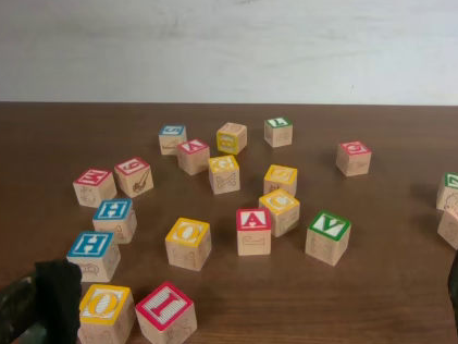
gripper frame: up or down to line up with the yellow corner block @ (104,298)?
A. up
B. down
B. down
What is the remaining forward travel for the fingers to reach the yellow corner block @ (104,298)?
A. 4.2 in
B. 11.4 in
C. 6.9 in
A. 4.2 in
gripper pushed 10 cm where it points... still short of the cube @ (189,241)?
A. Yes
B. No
A. Yes
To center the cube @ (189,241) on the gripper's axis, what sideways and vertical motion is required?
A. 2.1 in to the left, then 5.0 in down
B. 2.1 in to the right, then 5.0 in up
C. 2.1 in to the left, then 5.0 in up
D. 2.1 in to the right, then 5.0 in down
A. 2.1 in to the left, then 5.0 in down
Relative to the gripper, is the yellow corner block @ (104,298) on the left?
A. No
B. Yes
B. Yes
